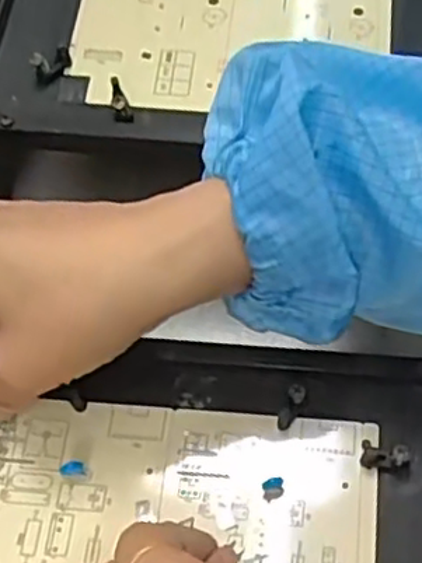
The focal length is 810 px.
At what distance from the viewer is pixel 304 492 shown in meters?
0.334

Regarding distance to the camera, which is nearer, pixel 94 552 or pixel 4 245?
pixel 4 245

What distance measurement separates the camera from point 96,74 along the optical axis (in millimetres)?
445

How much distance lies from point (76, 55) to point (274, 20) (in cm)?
11.0

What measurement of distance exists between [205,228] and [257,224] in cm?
1.8

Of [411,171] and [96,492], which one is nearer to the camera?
[411,171]

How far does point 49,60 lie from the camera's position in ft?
1.454

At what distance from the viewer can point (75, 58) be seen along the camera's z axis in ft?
1.482

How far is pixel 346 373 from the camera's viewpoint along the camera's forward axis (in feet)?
1.146

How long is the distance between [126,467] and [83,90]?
0.678ft

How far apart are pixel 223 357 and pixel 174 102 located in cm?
15.3

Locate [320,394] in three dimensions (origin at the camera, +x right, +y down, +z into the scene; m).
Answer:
(0.048, 0.050, 0.352)

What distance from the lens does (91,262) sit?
0.278 metres

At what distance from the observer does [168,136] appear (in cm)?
41.6

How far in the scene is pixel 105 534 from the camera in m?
0.332

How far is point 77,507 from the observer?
13.32 inches

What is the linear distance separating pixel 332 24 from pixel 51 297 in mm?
261

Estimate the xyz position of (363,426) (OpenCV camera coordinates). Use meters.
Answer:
(0.067, 0.063, 0.345)

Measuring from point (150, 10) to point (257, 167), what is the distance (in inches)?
9.37

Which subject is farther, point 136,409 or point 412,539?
point 136,409

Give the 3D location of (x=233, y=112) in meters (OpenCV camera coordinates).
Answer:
(0.009, -0.063, 0.309)

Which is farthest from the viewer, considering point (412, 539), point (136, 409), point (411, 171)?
point (136, 409)

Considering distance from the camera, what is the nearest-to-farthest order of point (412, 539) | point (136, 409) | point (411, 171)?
1. point (411, 171)
2. point (412, 539)
3. point (136, 409)
